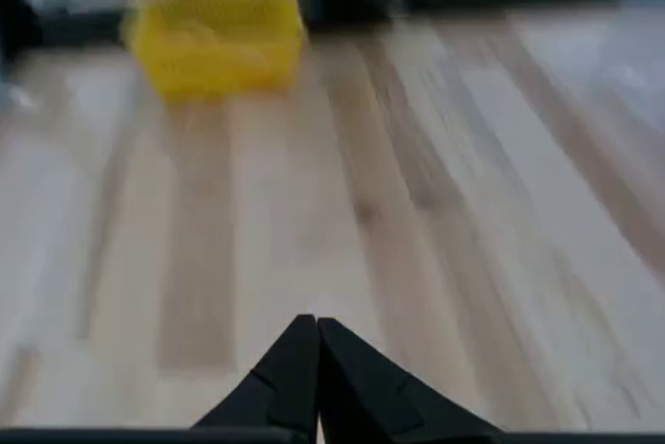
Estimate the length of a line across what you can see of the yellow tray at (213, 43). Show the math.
Actual span ≈ 15.2 cm
Edges: (131, 49), (303, 38)
Apparent span = √((303 − 131)² + (49 − 38)²) = 172 px
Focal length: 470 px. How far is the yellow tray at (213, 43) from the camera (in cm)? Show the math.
Depth = focal length × actual span ÷ apparent span = 470 × 15.2 ÷ 172 = 41.5 cm
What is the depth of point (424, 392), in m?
0.07
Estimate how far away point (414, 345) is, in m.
0.27
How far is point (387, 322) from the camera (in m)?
0.28
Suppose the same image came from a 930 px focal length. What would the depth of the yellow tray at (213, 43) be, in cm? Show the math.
Depth = focal length × actual span ÷ apparent span = 930 × 15.2 ÷ 172 = 82.2 cm
